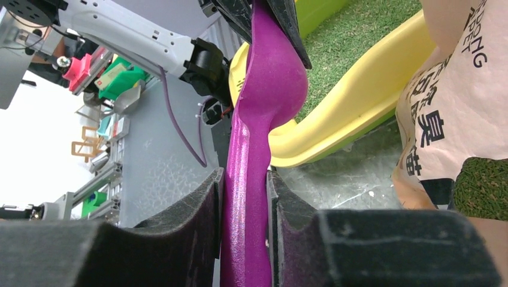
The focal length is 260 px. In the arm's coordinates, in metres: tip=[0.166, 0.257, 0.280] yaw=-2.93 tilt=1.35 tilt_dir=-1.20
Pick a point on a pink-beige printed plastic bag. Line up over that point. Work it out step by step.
Pink-beige printed plastic bag: pixel (452, 106)
Where the gripper would land: (248, 174)
Error right in the image ≈ 0.107 m
Error up in the image ≈ 0.036 m
Image right, in the arm's axes = (cos(yaw), sin(yaw)) = (cos(-2.93), sin(-2.93)) = (-0.978, -0.210)
Image up, in the arm's axes = (-sin(yaw), cos(yaw)) = (0.210, -0.978)
Move = error right · image right + error up · image up = 0.107 · (-0.978, -0.210) + 0.036 · (0.210, -0.978) = (-0.097, -0.058) m
Goal = tip + move = (0.166, 0.257) + (-0.097, -0.058) = (0.069, 0.199) m
Distance to move = √((-0.097)² + (-0.058)²) = 0.113 m
Lined up before the move (within 0.02 m)? 0.113 ≥ 0.02, so no
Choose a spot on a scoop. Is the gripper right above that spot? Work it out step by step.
Scoop: pixel (274, 89)
Where the gripper would land: (248, 174)
Error right in the image ≈ 0.023 m
Error up in the image ≈ 0.044 m
Image right, in the arm's axes = (cos(yaw), sin(yaw)) = (cos(-2.93), sin(-2.93)) = (-0.978, -0.210)
Image up, in the arm's axes = (-sin(yaw), cos(yaw)) = (0.210, -0.978)
Move = error right · image right + error up · image up = 0.023 · (-0.978, -0.210) + 0.044 · (0.210, -0.978) = (-0.013, -0.048) m
Goal = tip + move = (0.166, 0.257) + (-0.013, -0.048) = (0.153, 0.209) m
Distance to move = √((-0.013)² + (-0.048)²) = 0.050 m
Lined up (within 0.02 m)? 0.050 ≥ 0.02, so no
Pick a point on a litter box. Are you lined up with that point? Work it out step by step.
Litter box: pixel (357, 106)
Where the gripper would land: (248, 174)
Error right in the image ≈ 0.034 m
Error up in the image ≈ 0.122 m
Image right, in the arm's axes = (cos(yaw), sin(yaw)) = (cos(-2.93), sin(-2.93)) = (-0.978, -0.210)
Image up, in the arm's axes = (-sin(yaw), cos(yaw)) = (0.210, -0.978)
Move = error right · image right + error up · image up = 0.034 · (-0.978, -0.210) + 0.122 · (0.210, -0.978) = (-0.008, -0.126) m
Goal = tip + move = (0.166, 0.257) + (-0.008, -0.126) = (0.158, 0.131) m
Distance to move = √((-0.008)² + (-0.126)²) = 0.126 m
Lined up (within 0.02 m)? 0.126 ≥ 0.02, so no
